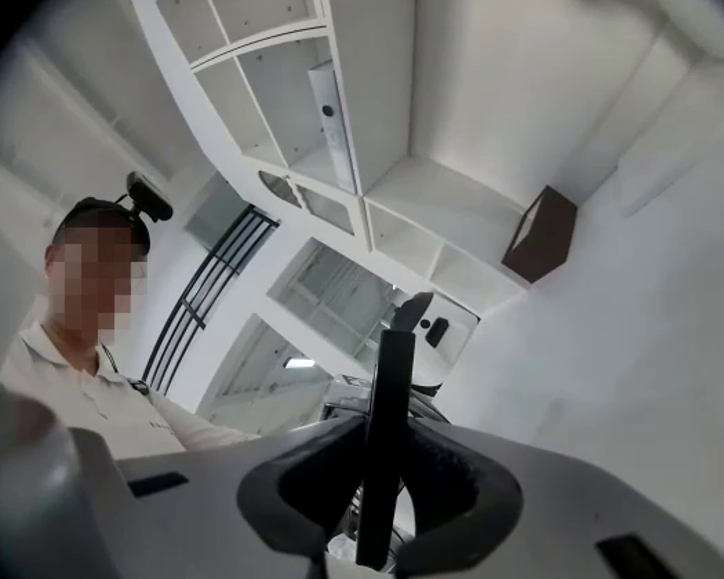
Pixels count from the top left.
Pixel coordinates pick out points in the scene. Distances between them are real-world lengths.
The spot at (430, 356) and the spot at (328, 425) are 38.6 inches apart.
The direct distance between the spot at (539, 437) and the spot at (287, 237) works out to 99.7 inches.
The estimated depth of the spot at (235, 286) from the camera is 88.0 inches.
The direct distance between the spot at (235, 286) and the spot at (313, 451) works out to 102.3 inches.
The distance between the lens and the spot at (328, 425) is 3.7 inches.
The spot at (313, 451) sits 2.6 inches from the camera.
